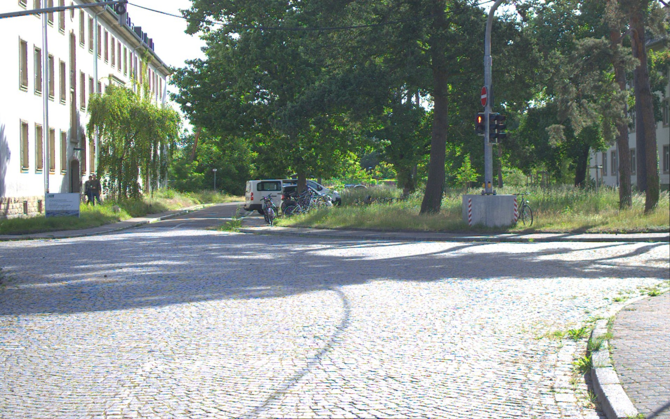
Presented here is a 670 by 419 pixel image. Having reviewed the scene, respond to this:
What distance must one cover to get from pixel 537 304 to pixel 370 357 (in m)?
5.12

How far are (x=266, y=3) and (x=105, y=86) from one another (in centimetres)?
1857

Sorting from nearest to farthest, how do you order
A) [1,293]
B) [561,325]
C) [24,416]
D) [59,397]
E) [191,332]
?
[24,416] < [59,397] < [191,332] < [561,325] < [1,293]

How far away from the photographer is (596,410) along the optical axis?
8.39 meters

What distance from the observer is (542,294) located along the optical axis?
1656 cm

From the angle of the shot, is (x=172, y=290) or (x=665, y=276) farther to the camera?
(x=665, y=276)

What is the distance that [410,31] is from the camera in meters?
41.9

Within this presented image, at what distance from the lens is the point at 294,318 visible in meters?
13.3

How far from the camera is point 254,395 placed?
28.1ft

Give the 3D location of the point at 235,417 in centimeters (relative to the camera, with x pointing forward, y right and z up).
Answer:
(780, -64, -138)

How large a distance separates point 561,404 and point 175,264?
48.1ft

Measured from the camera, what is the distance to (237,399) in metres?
8.40

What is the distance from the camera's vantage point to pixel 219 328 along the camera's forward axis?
12.6 metres

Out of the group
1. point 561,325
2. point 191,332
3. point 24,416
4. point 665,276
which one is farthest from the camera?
point 665,276

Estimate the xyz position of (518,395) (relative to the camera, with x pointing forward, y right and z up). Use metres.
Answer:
(8.93, 1.38, -1.41)

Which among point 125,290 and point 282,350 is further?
point 125,290

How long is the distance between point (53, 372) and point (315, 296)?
21.3ft

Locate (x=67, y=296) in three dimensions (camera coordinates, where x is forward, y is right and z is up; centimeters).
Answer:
(1655, -367, -125)

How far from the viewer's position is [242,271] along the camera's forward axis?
67.0ft

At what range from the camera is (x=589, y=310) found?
14.8m

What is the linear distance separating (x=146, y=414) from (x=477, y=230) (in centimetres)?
2725

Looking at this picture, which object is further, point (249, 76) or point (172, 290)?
point (249, 76)

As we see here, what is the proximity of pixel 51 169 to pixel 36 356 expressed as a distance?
44475 millimetres
